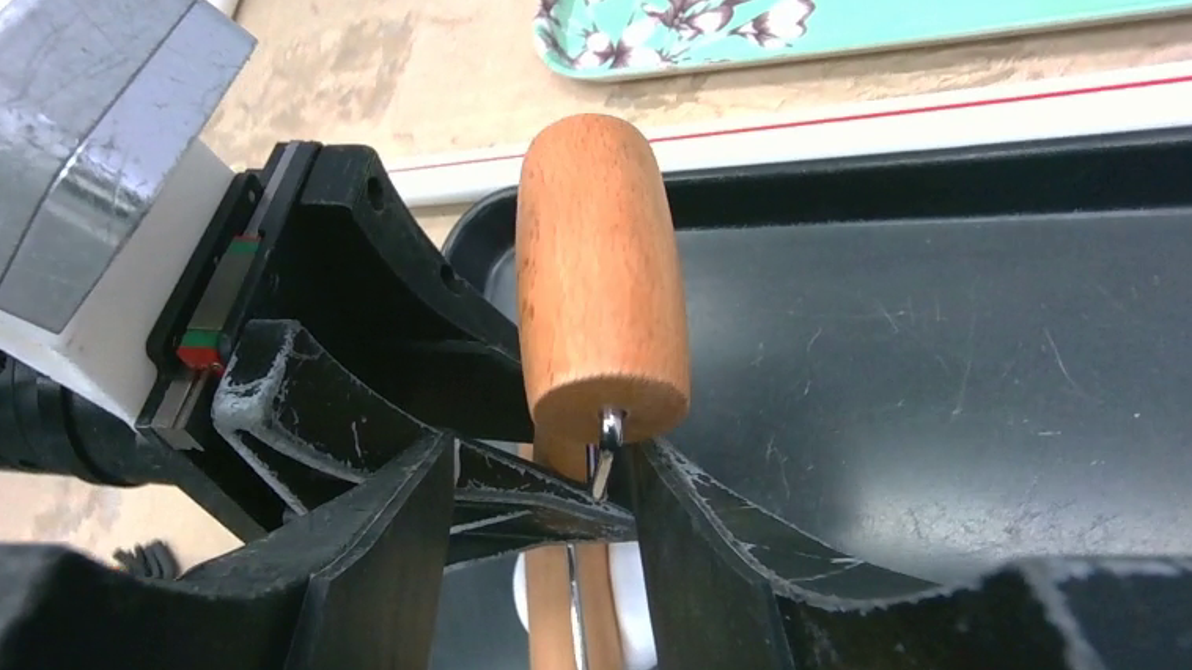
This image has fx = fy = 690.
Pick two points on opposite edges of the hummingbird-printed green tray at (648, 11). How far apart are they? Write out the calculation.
True size ≈ 25.2 cm
Edges: (537, 14), (1158, 14)
Size in the image = 1158 − 537 = 621 px
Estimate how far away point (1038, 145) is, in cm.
21.7
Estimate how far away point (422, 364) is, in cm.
18.7
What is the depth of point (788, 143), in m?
0.255
